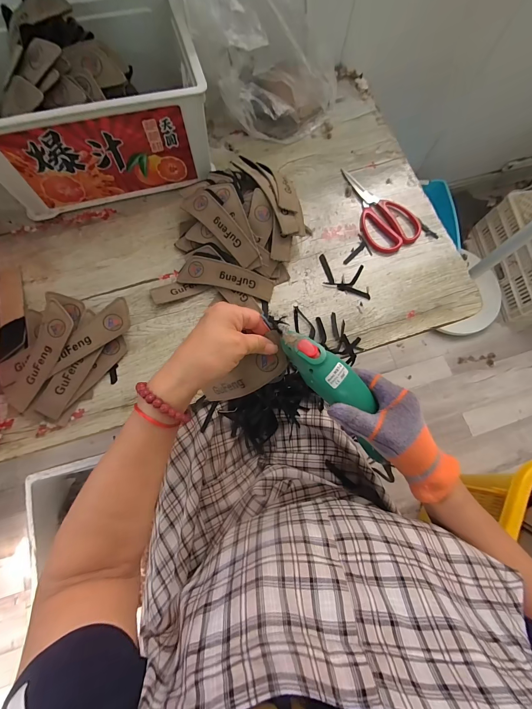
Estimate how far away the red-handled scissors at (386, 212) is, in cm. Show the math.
Opposite edges: (341, 174), (421, 224)
Actual span parallel to the image plane: about 17.2 cm
Span in the image = sqrt((421 - 341)^2 + (224 - 174)^2) = 94 px
Focal length: about 290 px
Distance = focal length * actual span / span in the image = 290 * 17.2 / 94 = 53.1 cm
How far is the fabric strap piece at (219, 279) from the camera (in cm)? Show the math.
Opposite edges: (181, 268), (273, 288)
Actual span parallel to the image plane: about 15.3 cm
Span in the image = sqrt((273 - 181)^2 + (288 - 268)^2) = 94 px
Distance = focal length * actual span / span in the image = 290 * 15.3 / 94 = 47.2 cm
